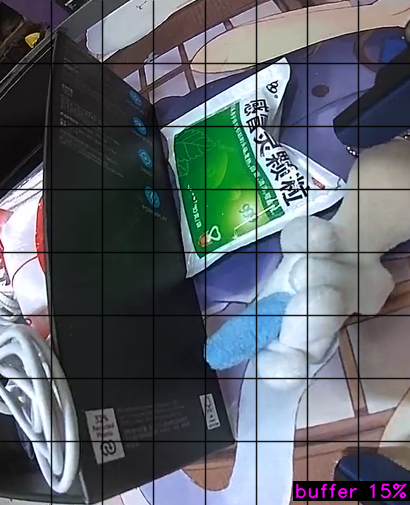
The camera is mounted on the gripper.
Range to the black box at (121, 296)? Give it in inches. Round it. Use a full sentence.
The photo places the black box at (121, 296) at a depth of 4 inches.

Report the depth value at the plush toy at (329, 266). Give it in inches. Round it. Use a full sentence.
Relative to the camera, the plush toy at (329, 266) sits at a depth of 4 inches.

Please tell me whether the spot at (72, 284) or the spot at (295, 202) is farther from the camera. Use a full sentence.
From the camera's viewpoint, the farther of the spot at (72, 284) and the spot at (295, 202) is the spot at (295, 202).

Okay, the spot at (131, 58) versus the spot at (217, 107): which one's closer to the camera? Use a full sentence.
Comparing the spot at (131, 58) and the spot at (217, 107), the smaller distance from the camera belongs to the spot at (217, 107).

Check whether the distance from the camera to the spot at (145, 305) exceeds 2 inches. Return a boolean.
True

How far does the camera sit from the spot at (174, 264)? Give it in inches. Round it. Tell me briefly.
The spot at (174, 264) is at a depth of 6 inches.

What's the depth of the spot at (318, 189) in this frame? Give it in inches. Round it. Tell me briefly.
The depth of the spot at (318, 189) is 5 inches.

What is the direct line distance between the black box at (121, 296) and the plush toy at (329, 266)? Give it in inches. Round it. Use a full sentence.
As the crow flies, the black box at (121, 296) to the plush toy at (329, 266) is 2 inches.

